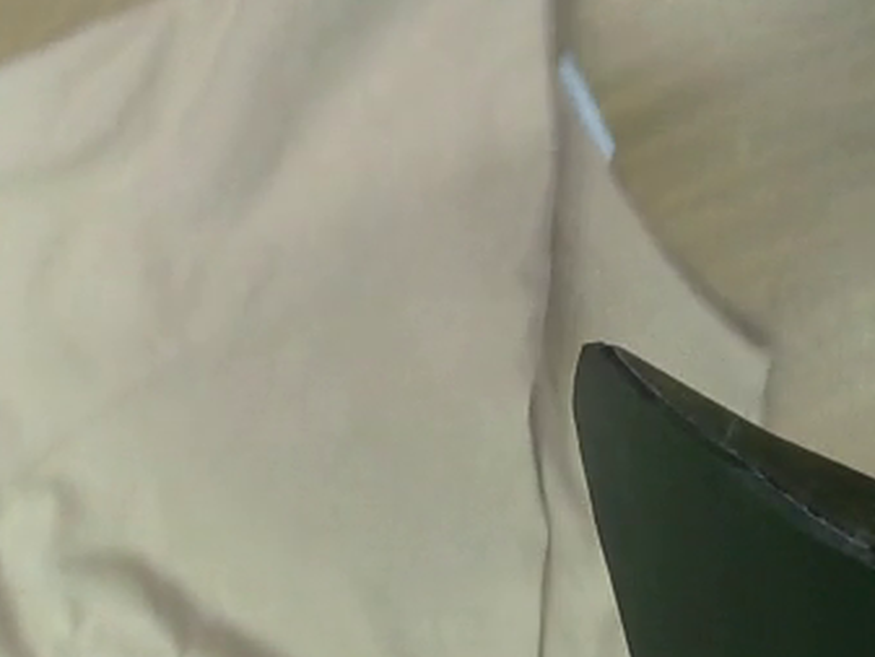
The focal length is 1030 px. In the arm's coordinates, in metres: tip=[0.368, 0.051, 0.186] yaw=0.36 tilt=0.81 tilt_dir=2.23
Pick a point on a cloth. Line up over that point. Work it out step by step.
Cloth: pixel (284, 603)
Spot straight below the gripper: (461, 249)
Gap right in the picture ≈ -0.059 m
Gap up in the picture ≈ -0.118 m
Picture right, in the arm's axes = (cos(yaw), sin(yaw)) = (cos(0.36), sin(0.36)) = (0.936, 0.352)
Picture up, in the arm's axes = (-sin(yaw), cos(yaw)) = (-0.352, 0.936)
Move = gap right × picture right + gap up × picture up = -0.059 × (0.936, 0.352) + (-0.118) × (-0.352, 0.936) = (-0.014, -0.131) m
New position = tip + move = (0.368, 0.051) + (-0.014, -0.131) = (0.354, -0.080) m
Length of the move = √((-0.014)² + (-0.131)²) = 0.132 m
Already lined up (within 0.02 m)? 0.132 ≥ 0.02, so no
